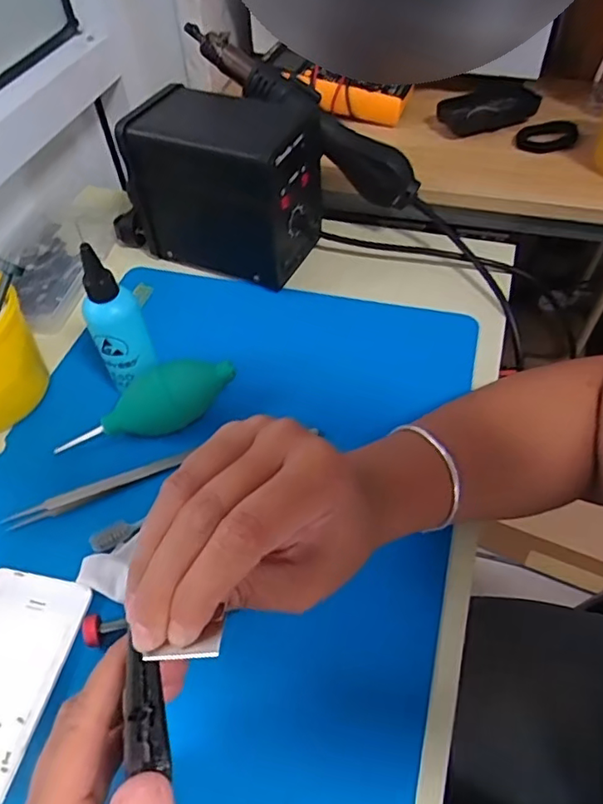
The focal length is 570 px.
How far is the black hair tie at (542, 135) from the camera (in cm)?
61.8
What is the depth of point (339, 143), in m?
0.514
